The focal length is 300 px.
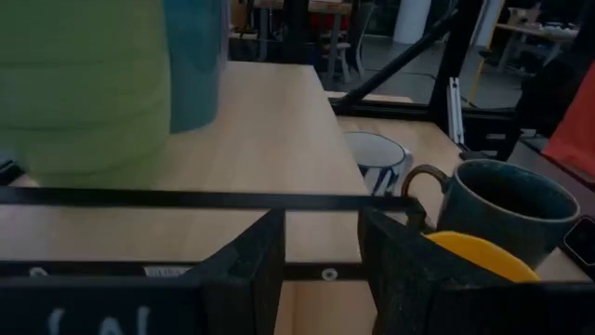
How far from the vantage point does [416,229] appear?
0.127 m

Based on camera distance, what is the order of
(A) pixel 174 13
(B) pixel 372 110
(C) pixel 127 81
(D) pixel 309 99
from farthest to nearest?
(B) pixel 372 110
(D) pixel 309 99
(A) pixel 174 13
(C) pixel 127 81

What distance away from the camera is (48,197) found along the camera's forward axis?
11.5 centimetres

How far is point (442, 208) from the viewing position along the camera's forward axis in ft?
1.003

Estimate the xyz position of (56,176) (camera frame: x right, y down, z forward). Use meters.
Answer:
(-0.110, 0.003, 0.134)

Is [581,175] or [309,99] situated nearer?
[309,99]

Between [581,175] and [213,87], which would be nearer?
[213,87]

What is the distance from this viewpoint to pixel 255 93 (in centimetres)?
34.3

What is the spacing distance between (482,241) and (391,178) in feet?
0.337

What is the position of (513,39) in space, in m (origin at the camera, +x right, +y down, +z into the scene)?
(2.806, -1.715, 3.904)

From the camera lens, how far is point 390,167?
0.300 meters

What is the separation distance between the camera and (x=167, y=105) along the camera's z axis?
0.542ft

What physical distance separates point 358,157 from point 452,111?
434mm

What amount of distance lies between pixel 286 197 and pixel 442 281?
2.93 inches

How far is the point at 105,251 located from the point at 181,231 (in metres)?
0.033

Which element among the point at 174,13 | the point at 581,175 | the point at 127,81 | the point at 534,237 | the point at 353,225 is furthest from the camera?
the point at 581,175

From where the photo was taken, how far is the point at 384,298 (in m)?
0.084

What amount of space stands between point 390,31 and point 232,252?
16.624 ft

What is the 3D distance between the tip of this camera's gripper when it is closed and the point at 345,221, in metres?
0.054

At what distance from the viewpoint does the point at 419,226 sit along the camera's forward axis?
127mm

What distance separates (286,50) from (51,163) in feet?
1.769

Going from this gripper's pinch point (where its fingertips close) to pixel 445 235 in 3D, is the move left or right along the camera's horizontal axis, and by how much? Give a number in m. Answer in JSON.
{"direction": "right", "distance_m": 0.103}

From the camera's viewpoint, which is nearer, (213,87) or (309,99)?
(213,87)

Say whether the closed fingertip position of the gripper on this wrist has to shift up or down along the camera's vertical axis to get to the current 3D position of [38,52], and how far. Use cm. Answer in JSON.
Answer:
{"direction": "up", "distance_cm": 6.0}

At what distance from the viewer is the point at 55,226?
0.144 metres

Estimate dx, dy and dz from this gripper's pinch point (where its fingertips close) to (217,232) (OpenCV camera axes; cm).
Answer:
(-5.1, 1.1, 3.8)

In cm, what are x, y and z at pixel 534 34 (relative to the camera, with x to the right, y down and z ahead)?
(285.5, -165.0, 362.7)
